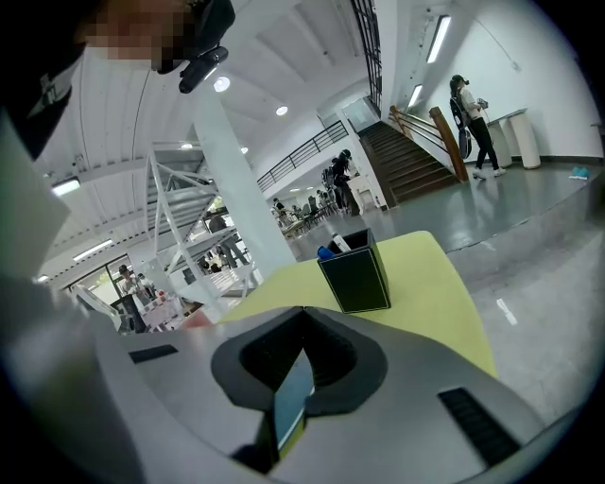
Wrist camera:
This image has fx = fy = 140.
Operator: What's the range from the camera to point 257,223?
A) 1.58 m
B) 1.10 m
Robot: B)
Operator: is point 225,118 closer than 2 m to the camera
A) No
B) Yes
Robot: B)
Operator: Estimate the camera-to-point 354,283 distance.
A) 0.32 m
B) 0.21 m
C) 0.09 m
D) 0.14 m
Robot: B)
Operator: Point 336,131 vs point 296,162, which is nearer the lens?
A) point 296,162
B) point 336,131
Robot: B)
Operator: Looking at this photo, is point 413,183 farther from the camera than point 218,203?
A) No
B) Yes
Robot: A)
